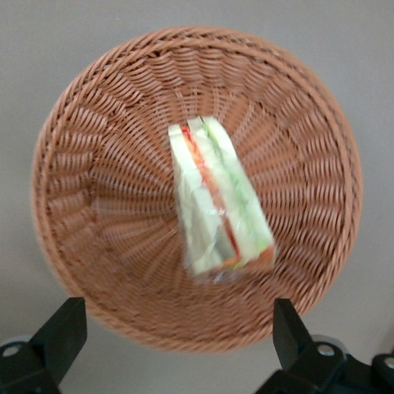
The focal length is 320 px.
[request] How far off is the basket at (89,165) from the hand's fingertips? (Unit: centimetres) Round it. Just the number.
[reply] 20
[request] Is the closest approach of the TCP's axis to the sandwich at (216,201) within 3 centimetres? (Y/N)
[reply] N.
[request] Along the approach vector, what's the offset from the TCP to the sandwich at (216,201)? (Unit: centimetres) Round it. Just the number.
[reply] 7
